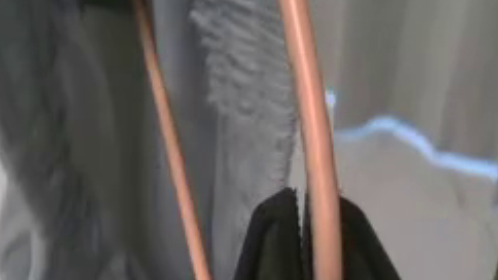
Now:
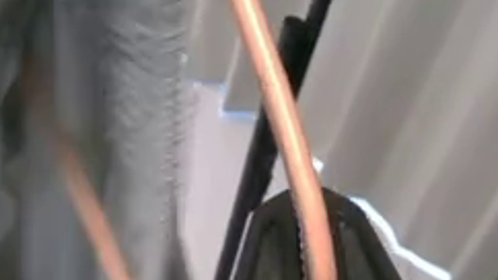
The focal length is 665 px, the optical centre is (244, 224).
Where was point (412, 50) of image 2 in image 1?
out of view
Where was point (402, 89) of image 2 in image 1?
out of view
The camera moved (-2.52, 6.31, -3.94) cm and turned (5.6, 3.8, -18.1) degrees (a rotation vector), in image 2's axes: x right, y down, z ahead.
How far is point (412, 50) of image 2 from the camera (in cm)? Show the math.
Match in image 1: out of view, so can't triangulate
Depth: about 139.4 cm
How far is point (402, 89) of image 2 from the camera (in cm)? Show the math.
Match in image 1: out of view, so can't triangulate
Depth: about 145.2 cm
